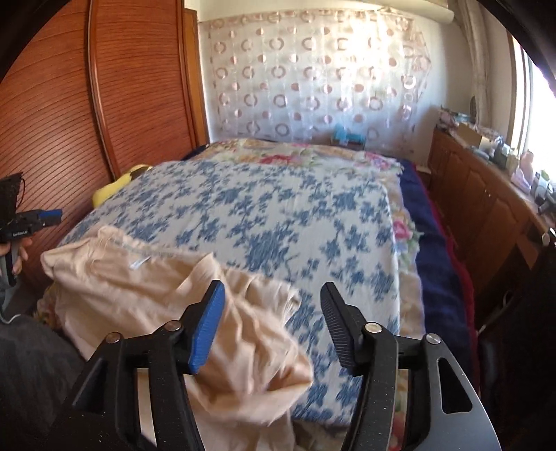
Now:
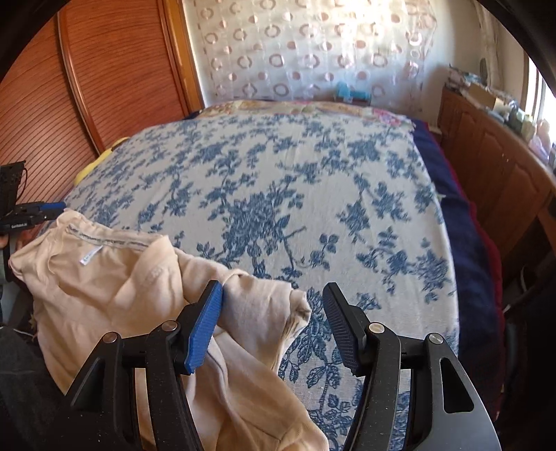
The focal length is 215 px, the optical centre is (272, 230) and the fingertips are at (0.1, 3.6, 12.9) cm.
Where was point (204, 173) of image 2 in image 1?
[226, 212]
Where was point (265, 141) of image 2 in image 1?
[272, 190]
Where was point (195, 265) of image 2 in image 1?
[232, 272]
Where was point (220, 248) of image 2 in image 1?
[243, 264]
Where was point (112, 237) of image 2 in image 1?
[158, 251]
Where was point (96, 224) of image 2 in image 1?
[137, 240]
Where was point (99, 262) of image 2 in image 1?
[147, 268]
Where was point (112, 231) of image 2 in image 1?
[156, 247]
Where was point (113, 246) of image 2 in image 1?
[161, 258]
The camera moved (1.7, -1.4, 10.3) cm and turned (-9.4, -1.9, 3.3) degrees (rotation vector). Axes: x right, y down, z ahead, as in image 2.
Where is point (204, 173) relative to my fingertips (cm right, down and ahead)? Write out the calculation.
Same point in image 1: (226, 212)
Lens distortion: too large to triangulate
Depth by eye: about 25.9 cm
Right of the camera: about -8.7 cm
Down from the camera: about -7.2 cm
Offset = (right, down, depth) - fingertips = (-8.7, -7.2, 25.9) - (0.1, 3.6, 12.9) = (-8.8, -10.8, 13.0) cm
Would the fingertips close on that exact spot? no
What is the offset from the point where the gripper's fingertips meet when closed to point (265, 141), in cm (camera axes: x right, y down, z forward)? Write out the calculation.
Same point in image 1: (272, 190)
Lens distortion: small
Corrected for the turn = (272, 190) rotated by (9.4, 1.9, -3.3) degrees = (276, 152)
Disparity in x = 276 - 265 = 11 px
Pixels from centre = 276 - 272 = 4 px
Depth = (focal length * move right - pixels from centre * move ahead) / disparity = (215 * 1.7 - 4 * 10.3) / 11 = (365.5 - 41.2) / 11 = 324.3 / 11 = 29.5 cm
Right of the camera: about -1.1 cm
Down from the camera: about -13.0 cm
Offset = (right, down, depth) - fingertips = (-1.1, -13.0, 29.5) - (0.1, 3.6, 12.9) = (-1.2, -16.6, 16.6) cm
Would the fingertips close on that exact spot? no
